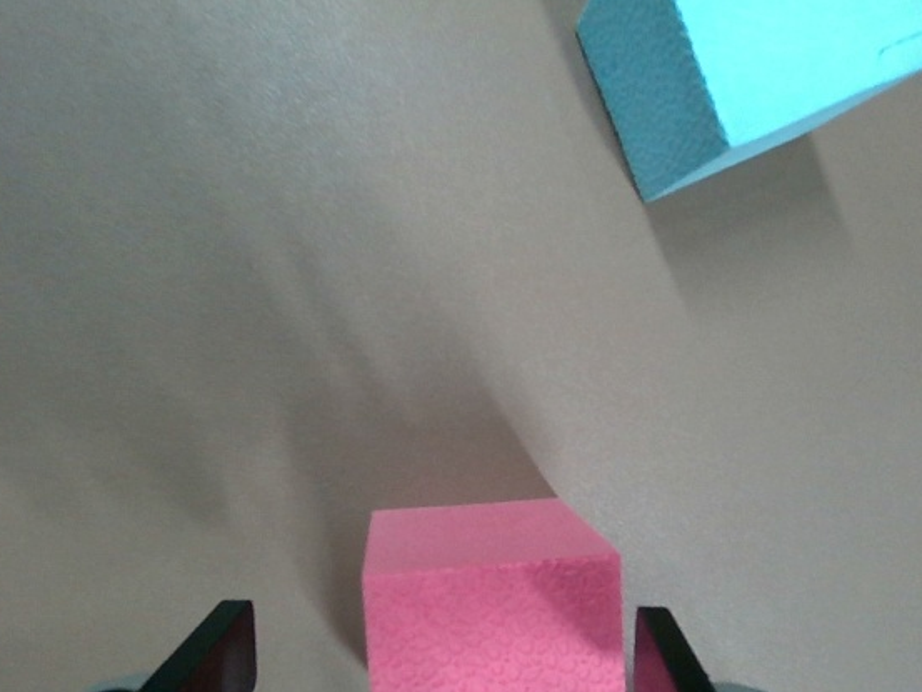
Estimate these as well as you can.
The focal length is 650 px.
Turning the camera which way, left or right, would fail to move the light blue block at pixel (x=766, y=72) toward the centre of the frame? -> Left.
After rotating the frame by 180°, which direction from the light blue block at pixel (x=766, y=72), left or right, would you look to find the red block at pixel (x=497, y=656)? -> Right.
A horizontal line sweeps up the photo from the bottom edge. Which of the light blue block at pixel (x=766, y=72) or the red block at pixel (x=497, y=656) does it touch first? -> The red block.
